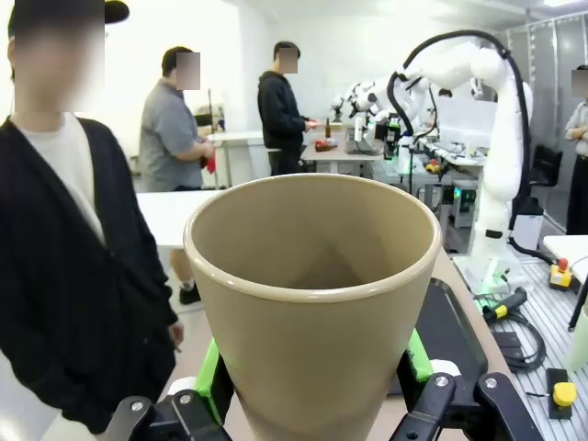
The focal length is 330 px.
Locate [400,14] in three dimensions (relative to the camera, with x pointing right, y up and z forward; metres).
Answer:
(1.335, 2.642, 3.442)

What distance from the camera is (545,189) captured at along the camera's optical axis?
289.8 cm

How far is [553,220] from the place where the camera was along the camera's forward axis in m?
2.786

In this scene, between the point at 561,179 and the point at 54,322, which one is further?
the point at 561,179

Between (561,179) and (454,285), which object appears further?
(561,179)

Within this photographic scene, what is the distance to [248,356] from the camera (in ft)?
0.279

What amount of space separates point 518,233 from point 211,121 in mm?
3644

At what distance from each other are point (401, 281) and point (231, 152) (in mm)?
4093

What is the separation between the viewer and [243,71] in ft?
11.217

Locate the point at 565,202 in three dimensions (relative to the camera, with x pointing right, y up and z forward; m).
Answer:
(2.816, 0.238, 2.627)

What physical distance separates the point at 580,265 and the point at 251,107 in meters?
3.630

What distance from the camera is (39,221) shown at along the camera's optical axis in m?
0.405

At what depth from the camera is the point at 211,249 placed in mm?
115

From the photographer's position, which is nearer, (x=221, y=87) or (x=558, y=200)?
(x=558, y=200)

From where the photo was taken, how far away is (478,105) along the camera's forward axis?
6.882ft

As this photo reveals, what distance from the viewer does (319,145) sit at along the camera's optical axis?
91.34 inches

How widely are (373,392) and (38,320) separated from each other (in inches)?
21.90
